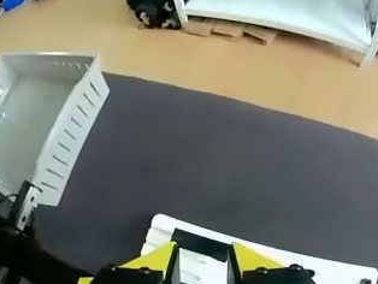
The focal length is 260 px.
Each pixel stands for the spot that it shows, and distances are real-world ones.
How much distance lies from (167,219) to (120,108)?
190 millimetres

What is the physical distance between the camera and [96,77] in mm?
370

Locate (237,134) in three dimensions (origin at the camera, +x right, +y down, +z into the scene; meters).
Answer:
(0.065, -0.011, 0.335)

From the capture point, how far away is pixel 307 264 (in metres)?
0.245

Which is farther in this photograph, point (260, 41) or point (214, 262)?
point (260, 41)

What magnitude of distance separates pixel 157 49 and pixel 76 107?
124.9 cm

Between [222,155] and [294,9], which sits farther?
[294,9]

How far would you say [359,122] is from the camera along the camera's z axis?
1.057 m

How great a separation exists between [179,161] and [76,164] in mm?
165

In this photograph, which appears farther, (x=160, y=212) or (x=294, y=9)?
(x=294, y=9)

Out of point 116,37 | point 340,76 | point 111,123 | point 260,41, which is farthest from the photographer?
point 116,37

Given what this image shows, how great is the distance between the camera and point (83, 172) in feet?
1.167

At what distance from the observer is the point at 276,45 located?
1.333 metres

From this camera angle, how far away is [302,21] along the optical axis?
1.190 metres

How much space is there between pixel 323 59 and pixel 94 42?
1509 millimetres

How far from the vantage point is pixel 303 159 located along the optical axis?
0.997 ft

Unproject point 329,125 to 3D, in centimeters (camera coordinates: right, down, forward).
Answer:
(19.4, -2.5, 31.6)

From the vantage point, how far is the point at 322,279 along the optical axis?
9.20 inches

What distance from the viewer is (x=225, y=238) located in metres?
0.279

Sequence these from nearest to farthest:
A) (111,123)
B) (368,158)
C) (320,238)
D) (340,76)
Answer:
(320,238), (368,158), (111,123), (340,76)

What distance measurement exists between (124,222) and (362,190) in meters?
0.315

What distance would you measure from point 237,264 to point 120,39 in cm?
175.6

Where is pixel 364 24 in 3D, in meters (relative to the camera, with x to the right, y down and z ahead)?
(1.003, -0.714, 1.118)
